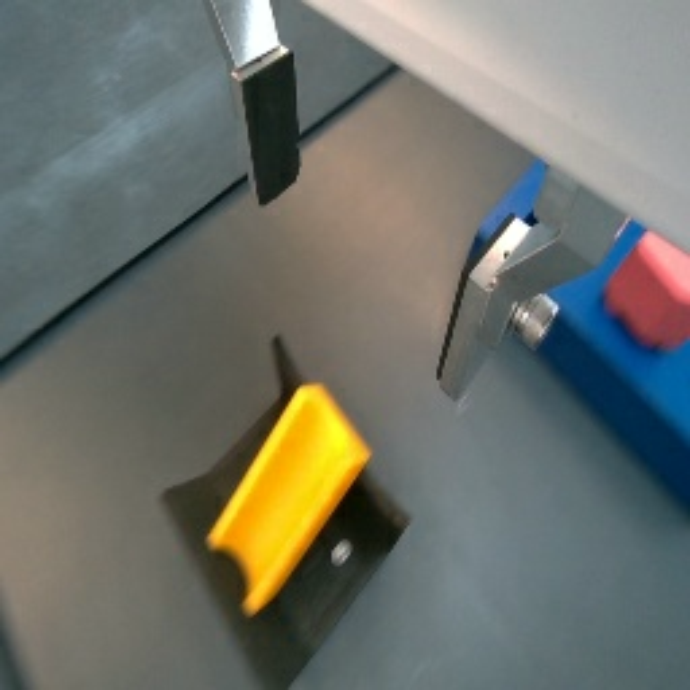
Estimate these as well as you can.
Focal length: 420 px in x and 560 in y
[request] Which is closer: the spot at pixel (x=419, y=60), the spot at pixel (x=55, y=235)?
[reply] the spot at pixel (x=419, y=60)
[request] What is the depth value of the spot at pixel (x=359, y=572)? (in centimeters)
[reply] 28.7 cm
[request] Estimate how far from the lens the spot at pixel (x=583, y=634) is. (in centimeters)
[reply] 28.3 cm
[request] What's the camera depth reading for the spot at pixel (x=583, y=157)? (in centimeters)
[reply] 6.7 cm
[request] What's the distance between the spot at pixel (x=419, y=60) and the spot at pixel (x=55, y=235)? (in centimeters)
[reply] 36.4 cm
